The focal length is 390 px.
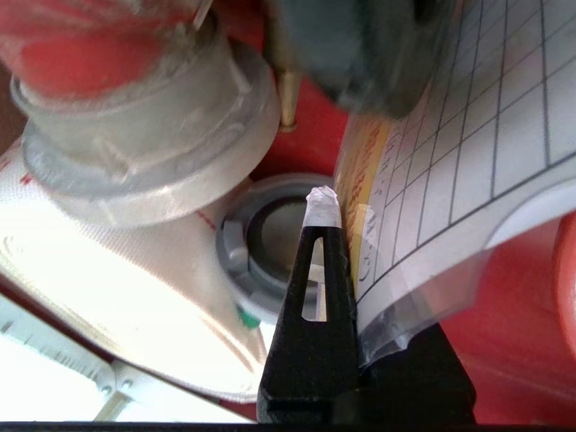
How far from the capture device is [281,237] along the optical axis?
0.246 m

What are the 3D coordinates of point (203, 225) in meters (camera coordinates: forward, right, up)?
(0.246, -0.053, -0.006)

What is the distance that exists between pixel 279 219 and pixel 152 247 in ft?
0.254

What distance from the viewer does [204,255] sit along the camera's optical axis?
24.3 cm

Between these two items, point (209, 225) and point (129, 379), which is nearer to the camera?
point (209, 225)

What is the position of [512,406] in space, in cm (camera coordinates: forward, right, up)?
(41.5, 25.1, -21.3)

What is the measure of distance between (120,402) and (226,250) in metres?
0.278

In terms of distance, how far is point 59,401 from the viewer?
0.495m

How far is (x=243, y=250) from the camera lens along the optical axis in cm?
24.0

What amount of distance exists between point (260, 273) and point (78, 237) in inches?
3.94

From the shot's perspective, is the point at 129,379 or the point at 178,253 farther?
the point at 129,379

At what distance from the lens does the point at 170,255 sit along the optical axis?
0.749 feet

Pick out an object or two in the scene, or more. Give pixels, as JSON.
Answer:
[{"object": "thin pale printed inspection card", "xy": [499, 138]}]

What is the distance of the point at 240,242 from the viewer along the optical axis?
242 mm

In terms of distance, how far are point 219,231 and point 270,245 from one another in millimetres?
34

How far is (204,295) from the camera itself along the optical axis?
0.238 metres

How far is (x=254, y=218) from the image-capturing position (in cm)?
24.9
